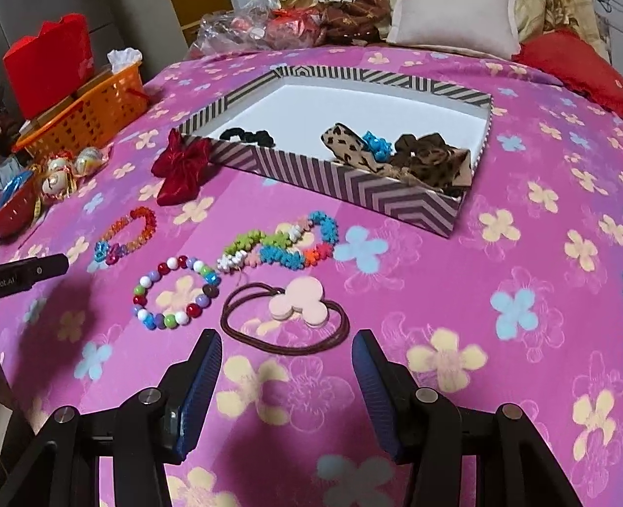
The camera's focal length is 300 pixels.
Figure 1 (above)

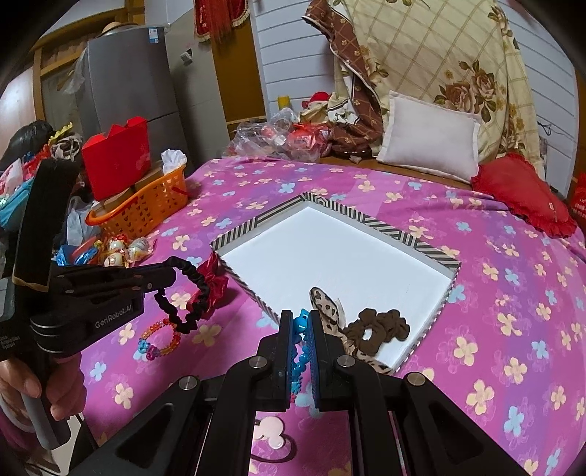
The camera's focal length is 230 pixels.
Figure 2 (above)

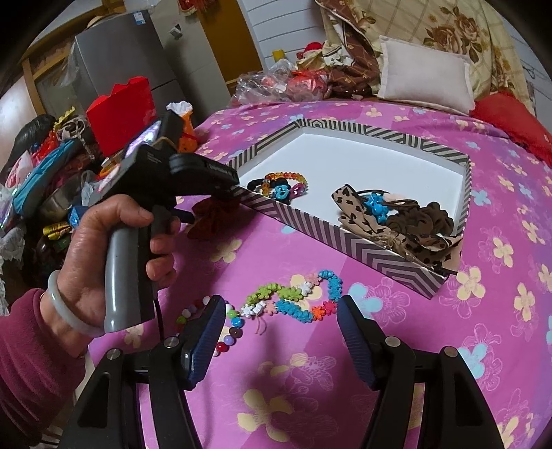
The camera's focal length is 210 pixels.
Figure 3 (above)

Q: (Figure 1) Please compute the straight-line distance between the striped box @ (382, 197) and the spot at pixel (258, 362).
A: 14.0 cm
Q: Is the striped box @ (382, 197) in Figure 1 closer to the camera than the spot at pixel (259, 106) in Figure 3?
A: yes
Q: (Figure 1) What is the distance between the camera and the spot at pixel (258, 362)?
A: 16.8 cm
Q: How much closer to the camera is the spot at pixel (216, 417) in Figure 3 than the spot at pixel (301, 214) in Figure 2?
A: 32.7 cm
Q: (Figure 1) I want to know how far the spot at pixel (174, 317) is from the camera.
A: 18.9 cm
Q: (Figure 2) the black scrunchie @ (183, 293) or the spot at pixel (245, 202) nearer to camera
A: the black scrunchie @ (183, 293)
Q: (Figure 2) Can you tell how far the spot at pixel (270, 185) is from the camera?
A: 60.4 cm
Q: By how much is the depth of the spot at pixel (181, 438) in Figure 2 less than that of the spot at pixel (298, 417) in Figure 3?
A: 7.7 cm
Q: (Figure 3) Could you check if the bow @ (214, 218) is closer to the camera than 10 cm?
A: no
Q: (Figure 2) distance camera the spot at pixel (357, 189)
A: 52.3 cm
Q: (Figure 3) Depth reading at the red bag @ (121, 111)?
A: 34.2 cm
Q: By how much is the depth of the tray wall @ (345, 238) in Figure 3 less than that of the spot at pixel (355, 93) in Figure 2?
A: 53.4 cm
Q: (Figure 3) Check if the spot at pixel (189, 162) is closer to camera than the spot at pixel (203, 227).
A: yes
